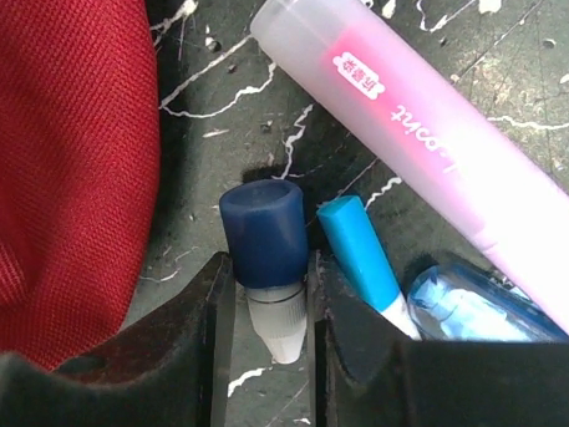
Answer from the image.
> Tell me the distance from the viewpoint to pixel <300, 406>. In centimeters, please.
around 16.9 centimeters
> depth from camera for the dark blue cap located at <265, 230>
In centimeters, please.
around 13.0 centimeters
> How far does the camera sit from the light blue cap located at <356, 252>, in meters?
around 0.140 meters
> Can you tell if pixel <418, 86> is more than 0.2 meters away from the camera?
nope
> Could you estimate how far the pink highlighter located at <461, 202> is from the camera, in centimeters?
around 12.3 centimeters
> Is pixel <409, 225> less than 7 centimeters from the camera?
nope
